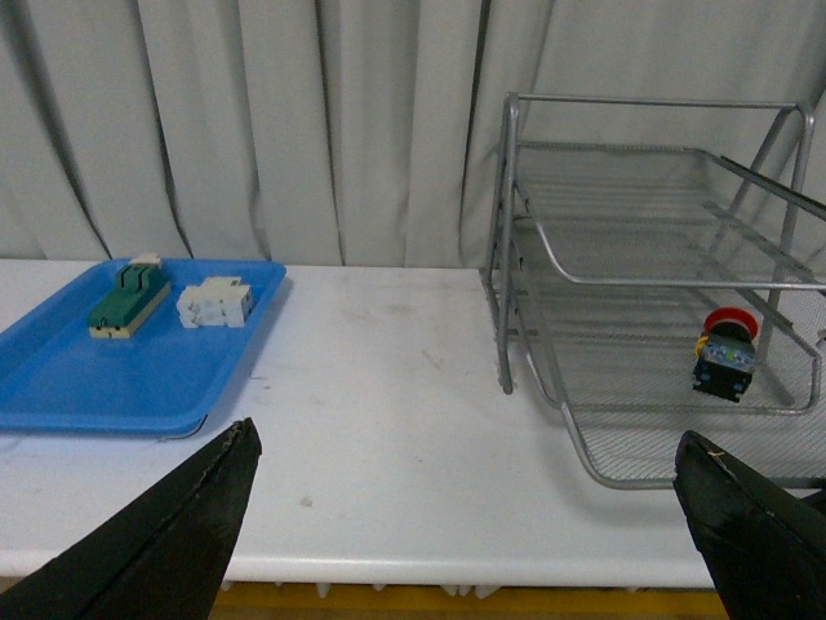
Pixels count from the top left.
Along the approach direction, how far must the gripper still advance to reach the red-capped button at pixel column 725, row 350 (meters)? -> 0.237 m
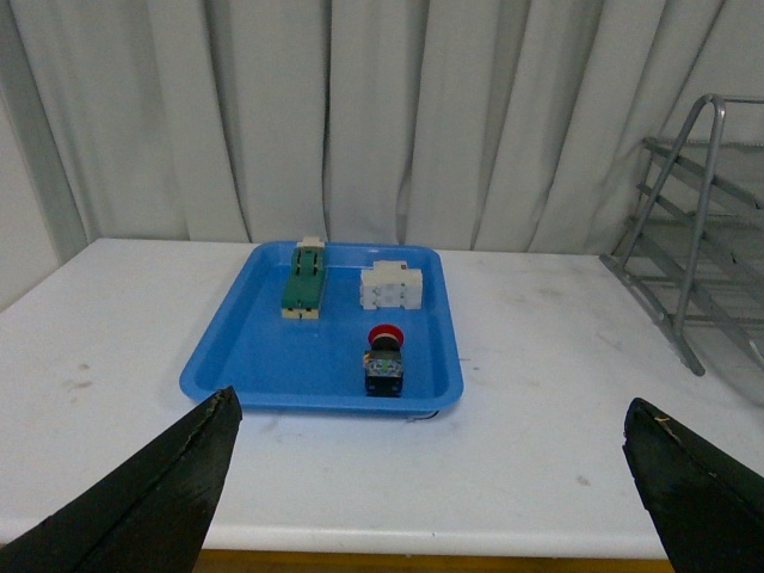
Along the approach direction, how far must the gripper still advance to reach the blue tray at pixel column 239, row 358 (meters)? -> 0.328 m
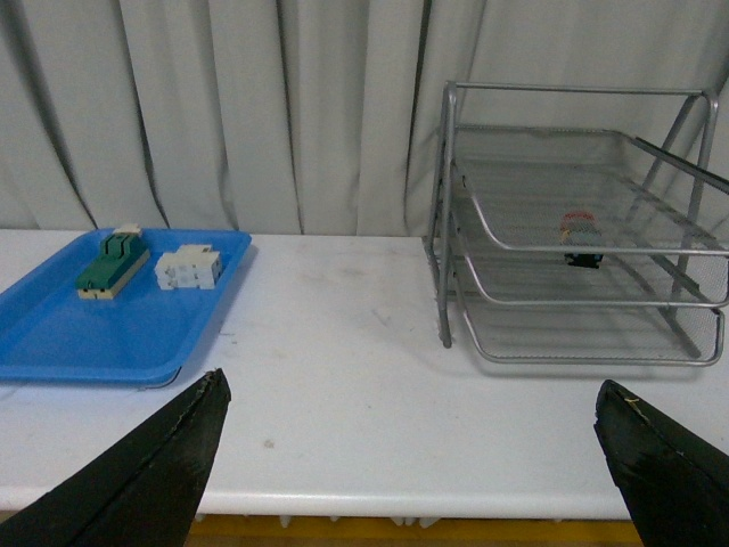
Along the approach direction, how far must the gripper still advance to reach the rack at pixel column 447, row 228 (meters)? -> 0.394 m
